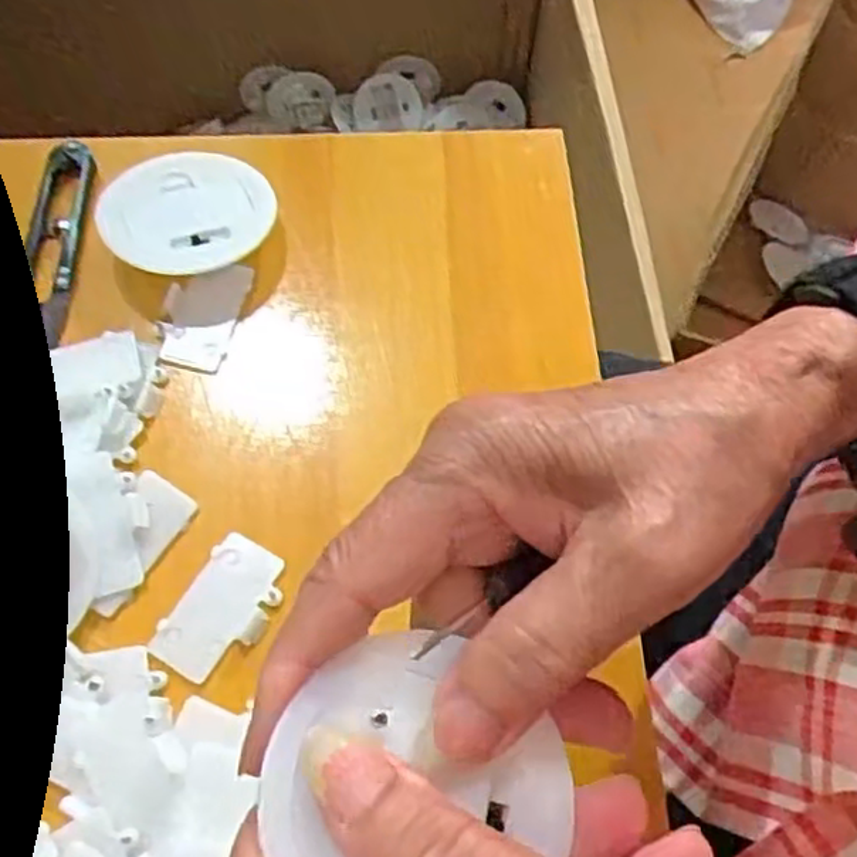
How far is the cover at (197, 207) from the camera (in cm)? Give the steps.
Edges: (93, 213), (277, 213)
Actual size ~ 7.1 cm
Apparent size = 277 - 93 = 184 px
Focal length ~ 910 px
Depth = focal length * actual size / apparent size = 910 * 7.1 / 184 = 35.1 cm
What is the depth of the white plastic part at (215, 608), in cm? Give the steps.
Edges: (268, 549), (177, 673)
Actual size ~ 5.1 cm
Apparent size = sqrt((268 - 177)**2 + (673 - 549)**2) = 154 px
Depth = focal length * actual size / apparent size = 910 * 5.1 / 154 = 30.1 cm
